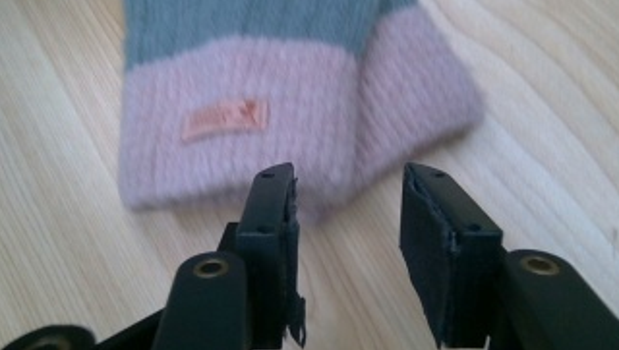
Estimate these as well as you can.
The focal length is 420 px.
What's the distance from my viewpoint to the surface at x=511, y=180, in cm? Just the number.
15.1
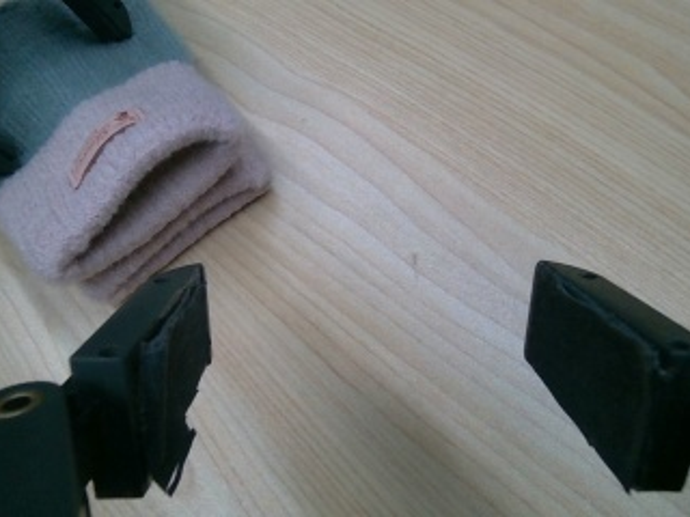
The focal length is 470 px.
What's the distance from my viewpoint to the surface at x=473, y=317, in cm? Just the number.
15.8
